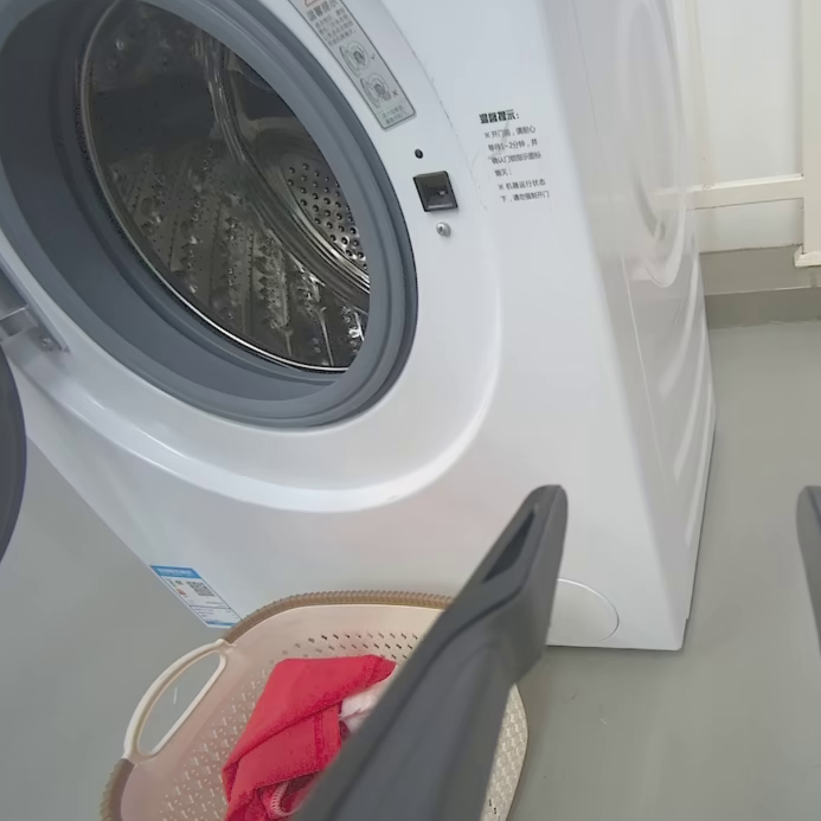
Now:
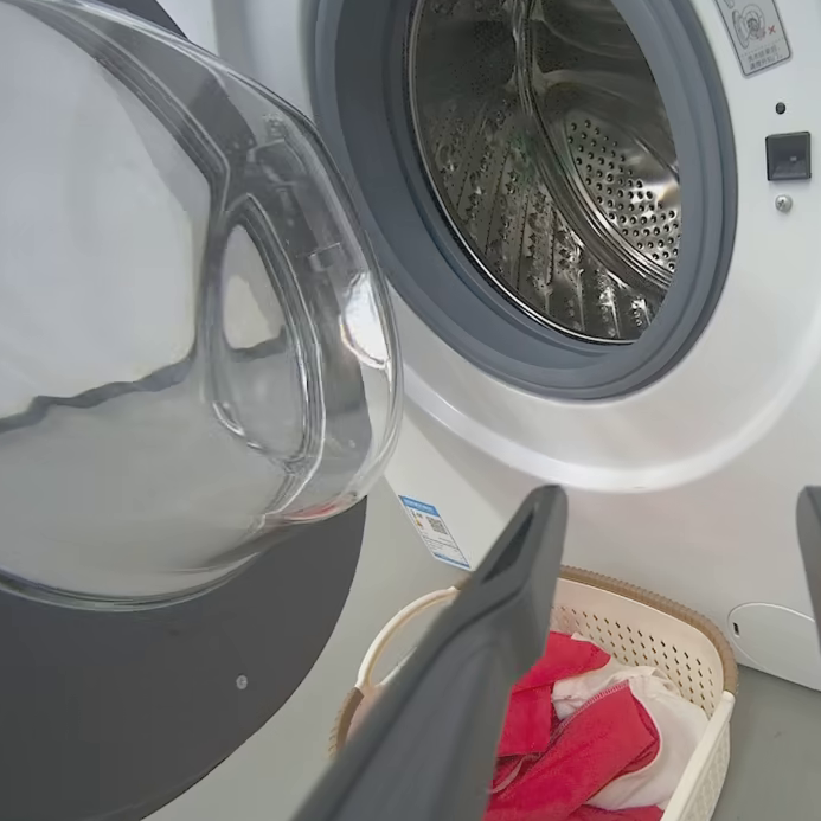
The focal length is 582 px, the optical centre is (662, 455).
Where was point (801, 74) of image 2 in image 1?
[426, 126]
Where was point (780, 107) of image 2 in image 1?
[418, 152]
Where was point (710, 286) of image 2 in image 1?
[404, 306]
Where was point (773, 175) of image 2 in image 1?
[428, 207]
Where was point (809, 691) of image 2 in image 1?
[598, 653]
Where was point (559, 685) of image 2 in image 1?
[347, 702]
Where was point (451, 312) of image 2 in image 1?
[167, 361]
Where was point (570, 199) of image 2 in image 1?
[301, 240]
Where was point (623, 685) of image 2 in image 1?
hidden
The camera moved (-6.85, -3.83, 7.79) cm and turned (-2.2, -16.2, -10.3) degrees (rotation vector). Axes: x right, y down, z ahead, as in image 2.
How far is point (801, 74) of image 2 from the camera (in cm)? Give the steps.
Match in image 1: (426, 126)
Lens distortion: small
Without the rotation = (426, 126) rotated by (2.2, 16.2, 10.3) degrees = (659, 94)
Disparity in x = 659 - 801 = -142 px
Pixels from centre = 659 - 662 = -3 px
Depth = (focal length × move right - pixels from centre × move ahead) / disparity = (582 × (-6.85) - (-3) × 7.79) / (-142) = (-3986.7 - (-23.37)) / (-142) = -3963.33 / (-142) = 27.9 cm
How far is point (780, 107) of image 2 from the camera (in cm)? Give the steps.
Match in image 1: (418, 152)
Lens distortion: small
Without the rotation = (418, 152) rotated by (2.2, 16.2, 10.3) degrees = (647, 119)
Disparity in x = 647 - 780 = -133 px
Pixels from centre = 647 - 662 = -15 px
Depth = (focal length × move right - pixels from centre × move ahead) / disparity = (582 × (-6.85) - (-15) × 7.79) / (-133) = (-3986.7 - (-116.85)) / (-133) = -3869.85 / (-133) = 29.1 cm
